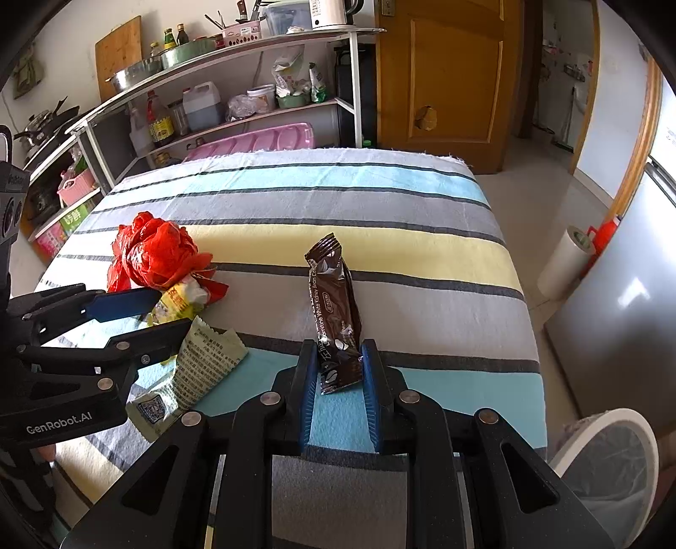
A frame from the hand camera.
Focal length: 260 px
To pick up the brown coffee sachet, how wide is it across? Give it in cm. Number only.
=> 2.3
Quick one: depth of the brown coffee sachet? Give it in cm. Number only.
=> 13.4
